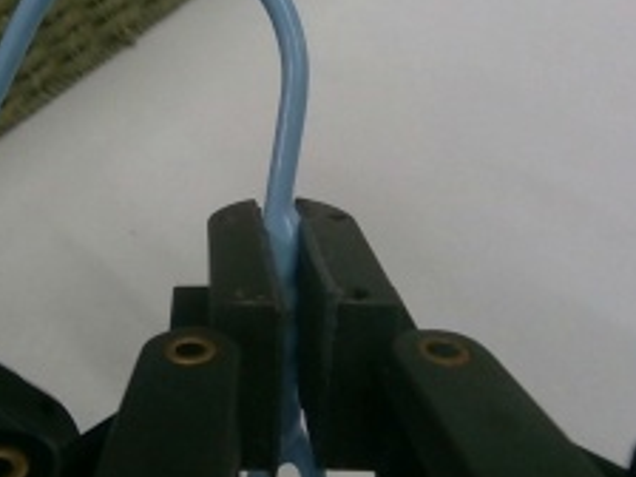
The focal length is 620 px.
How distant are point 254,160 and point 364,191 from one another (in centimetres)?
4.7

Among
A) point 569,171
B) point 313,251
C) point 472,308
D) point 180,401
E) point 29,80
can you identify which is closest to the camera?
point 180,401

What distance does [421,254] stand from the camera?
0.225 metres

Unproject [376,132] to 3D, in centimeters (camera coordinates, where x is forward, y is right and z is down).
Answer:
(25.3, 2.2, -4.3)

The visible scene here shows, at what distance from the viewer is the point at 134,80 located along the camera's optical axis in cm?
27.8

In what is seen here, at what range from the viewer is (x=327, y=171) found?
0.804 feet

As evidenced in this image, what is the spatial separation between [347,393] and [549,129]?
19.8cm

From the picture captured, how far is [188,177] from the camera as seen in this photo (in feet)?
0.810

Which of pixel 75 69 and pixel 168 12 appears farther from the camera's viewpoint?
pixel 168 12

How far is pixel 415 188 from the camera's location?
9.40 inches

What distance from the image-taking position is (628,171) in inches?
9.37

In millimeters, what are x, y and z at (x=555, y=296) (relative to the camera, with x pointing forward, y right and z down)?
(215, 75, 19)

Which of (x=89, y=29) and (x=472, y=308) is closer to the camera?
(x=472, y=308)

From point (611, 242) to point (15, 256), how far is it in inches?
8.55

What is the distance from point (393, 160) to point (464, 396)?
18.6cm

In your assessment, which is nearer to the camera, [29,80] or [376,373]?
[376,373]

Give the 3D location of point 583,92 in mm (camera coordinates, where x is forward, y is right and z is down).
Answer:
(258, 101, -57)

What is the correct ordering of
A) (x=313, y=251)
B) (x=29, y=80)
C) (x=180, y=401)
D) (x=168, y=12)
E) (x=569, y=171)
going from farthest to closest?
(x=168, y=12) → (x=29, y=80) → (x=569, y=171) → (x=313, y=251) → (x=180, y=401)

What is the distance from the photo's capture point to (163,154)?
0.254 metres

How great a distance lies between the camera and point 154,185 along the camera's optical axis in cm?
24.6

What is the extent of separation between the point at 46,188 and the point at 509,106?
0.191 meters

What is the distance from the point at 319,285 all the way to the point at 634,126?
206 mm

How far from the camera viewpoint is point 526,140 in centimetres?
24.7
